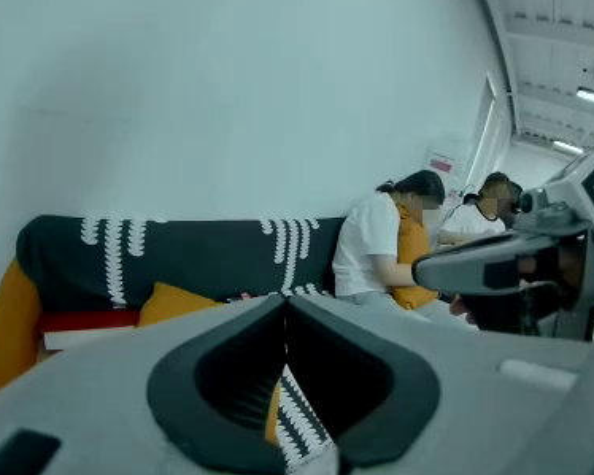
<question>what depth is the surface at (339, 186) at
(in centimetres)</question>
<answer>115.0 cm</answer>
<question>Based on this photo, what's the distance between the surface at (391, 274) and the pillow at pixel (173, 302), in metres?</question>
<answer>0.788 m</answer>
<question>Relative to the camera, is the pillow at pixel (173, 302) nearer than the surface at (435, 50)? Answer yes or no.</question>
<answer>Yes</answer>
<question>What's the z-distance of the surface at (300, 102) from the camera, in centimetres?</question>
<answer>79.9 cm</answer>
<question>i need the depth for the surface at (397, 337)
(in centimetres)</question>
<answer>7.8 cm</answer>
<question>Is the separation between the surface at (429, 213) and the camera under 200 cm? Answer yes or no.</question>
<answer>Yes</answer>
